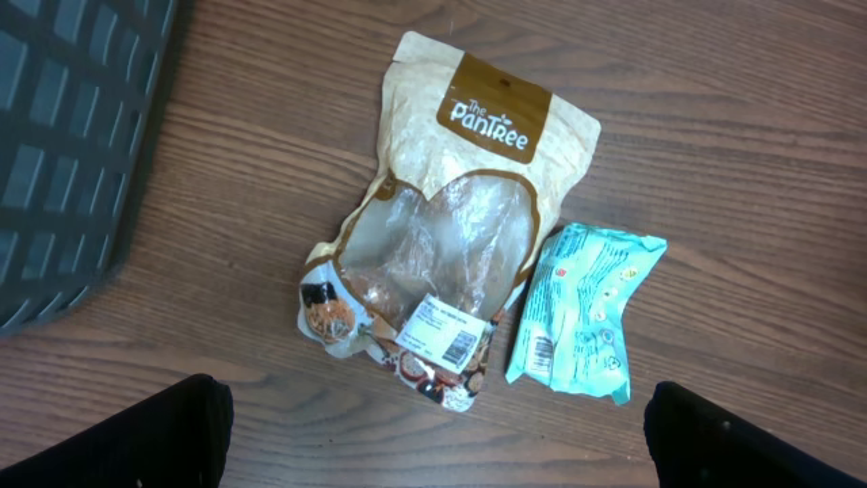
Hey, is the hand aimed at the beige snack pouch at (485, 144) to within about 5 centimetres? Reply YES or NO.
YES
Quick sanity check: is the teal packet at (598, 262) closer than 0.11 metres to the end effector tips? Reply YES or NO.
NO
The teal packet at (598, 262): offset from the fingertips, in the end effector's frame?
106 millimetres to the right / 63 millimetres down / 181 millimetres forward
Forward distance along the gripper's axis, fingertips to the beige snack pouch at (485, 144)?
213 millimetres
